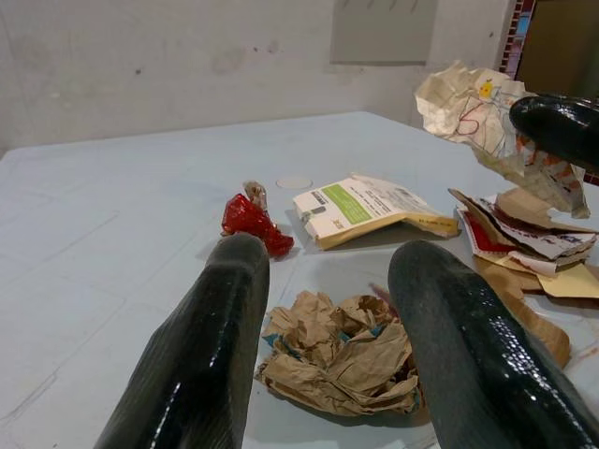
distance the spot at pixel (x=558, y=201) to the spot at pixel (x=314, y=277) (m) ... 0.182
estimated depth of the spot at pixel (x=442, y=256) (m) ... 0.089
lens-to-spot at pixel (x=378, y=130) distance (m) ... 0.810
